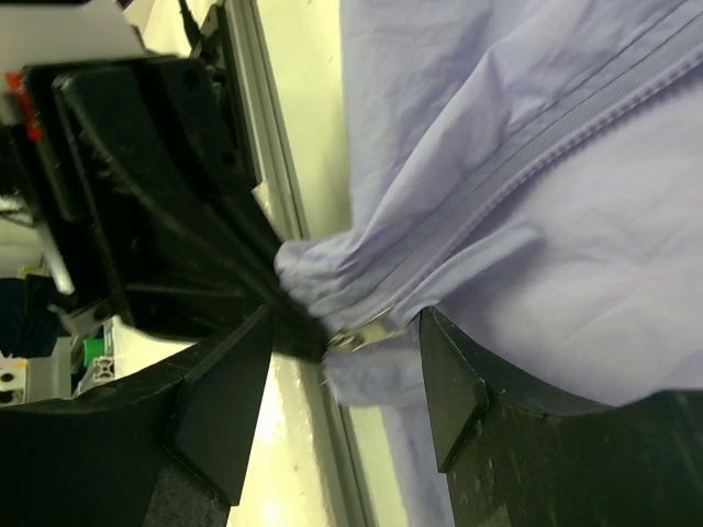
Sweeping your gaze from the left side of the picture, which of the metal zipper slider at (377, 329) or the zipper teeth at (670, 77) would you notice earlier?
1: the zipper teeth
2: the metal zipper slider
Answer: 2
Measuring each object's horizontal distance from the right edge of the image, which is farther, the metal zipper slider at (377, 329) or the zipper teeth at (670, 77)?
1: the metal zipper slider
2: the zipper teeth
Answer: 1
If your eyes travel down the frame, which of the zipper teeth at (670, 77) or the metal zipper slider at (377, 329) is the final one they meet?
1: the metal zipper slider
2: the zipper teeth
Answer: 1
